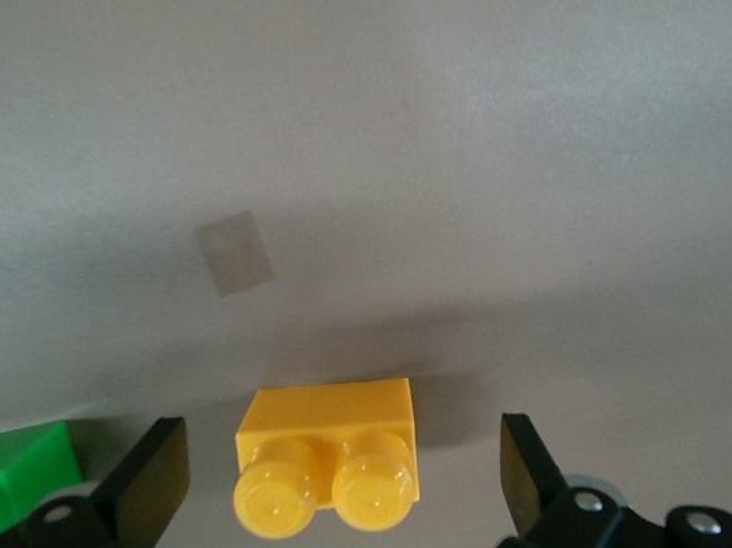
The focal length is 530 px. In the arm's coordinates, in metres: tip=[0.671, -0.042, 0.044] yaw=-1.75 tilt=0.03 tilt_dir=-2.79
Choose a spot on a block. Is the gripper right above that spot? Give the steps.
Block: at (331, 445)
Spot straight below the gripper: (352, 362)
Gap right in the image ≈ -0.007 m
Gap up in the image ≈ -0.017 m
Image right, in the arm's axes = (cos(yaw), sin(yaw)) = (cos(-1.75), sin(-1.75)) = (-0.178, -0.984)
Image up, in the arm's axes = (-sin(yaw), cos(yaw)) = (0.984, -0.178)
Move = gap right × image right + gap up × image up = -0.007 × (-0.178, -0.984) + (-0.017) × (0.984, -0.178) = (-0.015, 0.010) m
Goal = tip + move = (0.671, -0.042) + (-0.015, 0.010) = (0.656, -0.032) m
Distance to move = √((-0.015)² + 0.010²) = 0.018 m
Lined up (within 0.02 m)? 0.018 < 0.02, so yes
